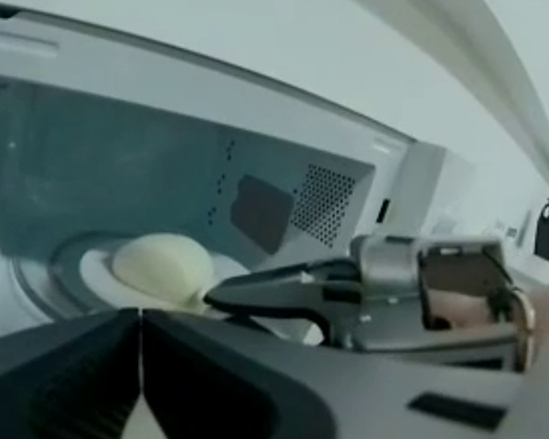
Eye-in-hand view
From the camera, how far is point (271, 15)? Maybe 49.6 centimeters.
Who's closer to the camera, point (281, 63) or point (149, 87)? That's point (149, 87).
Where along the depth axis is point (23, 37), counting from the camera? It's 8.2 centimeters away.
what depth is point (69, 189) at I'd estimate 32.8 centimeters.
Not the pixel distance, the real one: how far is point (69, 189) from point (23, 37)? approx 29.6 centimeters
Which of the two, point (249, 75) or point (389, 205), is further from the camera? I'd go with point (389, 205).
